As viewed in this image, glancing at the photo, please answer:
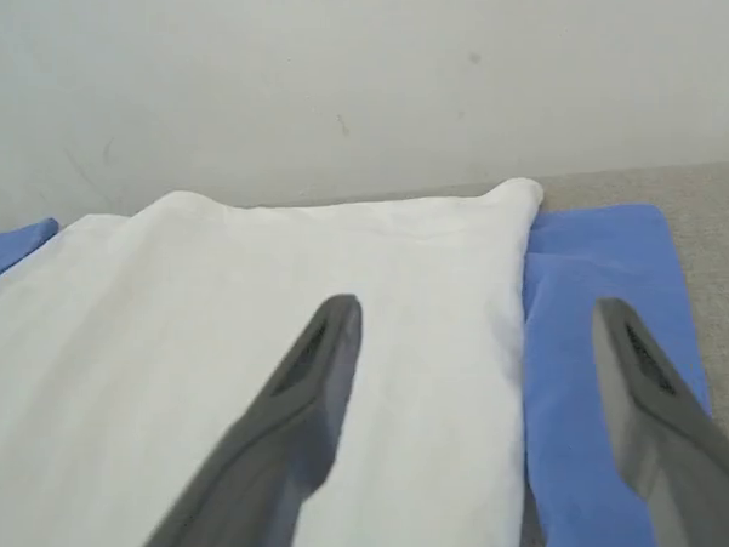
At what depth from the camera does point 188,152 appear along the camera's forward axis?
598 mm

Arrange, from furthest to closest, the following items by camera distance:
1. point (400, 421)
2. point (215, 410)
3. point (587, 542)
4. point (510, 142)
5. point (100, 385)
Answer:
point (510, 142) → point (100, 385) → point (215, 410) → point (400, 421) → point (587, 542)

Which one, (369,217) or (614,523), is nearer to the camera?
(614,523)

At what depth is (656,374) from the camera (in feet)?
0.28

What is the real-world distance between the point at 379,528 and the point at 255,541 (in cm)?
14.1

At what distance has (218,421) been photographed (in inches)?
10.14

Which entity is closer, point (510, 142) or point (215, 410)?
point (215, 410)

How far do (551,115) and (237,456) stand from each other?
0.48 metres

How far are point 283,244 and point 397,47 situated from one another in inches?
8.64

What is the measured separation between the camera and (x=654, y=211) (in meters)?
0.31

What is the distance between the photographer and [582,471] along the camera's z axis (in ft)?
0.59

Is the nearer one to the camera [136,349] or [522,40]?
[136,349]

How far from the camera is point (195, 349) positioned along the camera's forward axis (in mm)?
302

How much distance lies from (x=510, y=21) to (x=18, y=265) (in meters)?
0.39

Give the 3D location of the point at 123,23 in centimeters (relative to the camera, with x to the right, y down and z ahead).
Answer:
(-19.4, -20.5, 53.3)

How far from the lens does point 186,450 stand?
249 mm

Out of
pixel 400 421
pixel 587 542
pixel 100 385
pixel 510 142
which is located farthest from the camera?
pixel 510 142

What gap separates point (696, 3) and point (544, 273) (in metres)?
0.31

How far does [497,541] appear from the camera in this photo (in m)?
0.17

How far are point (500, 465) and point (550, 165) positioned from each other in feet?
1.27

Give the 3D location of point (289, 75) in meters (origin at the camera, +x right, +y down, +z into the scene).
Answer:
(-0.061, -0.168, 0.529)

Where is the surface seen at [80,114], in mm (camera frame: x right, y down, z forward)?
(-252, -144, 595)

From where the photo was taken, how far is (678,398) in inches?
3.09
